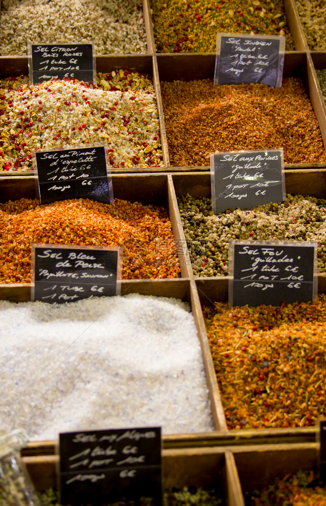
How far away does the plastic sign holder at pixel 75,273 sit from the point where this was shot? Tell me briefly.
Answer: Approximately 68.4cm.
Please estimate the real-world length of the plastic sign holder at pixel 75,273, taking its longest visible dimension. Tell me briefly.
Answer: I'd say 10.5cm.
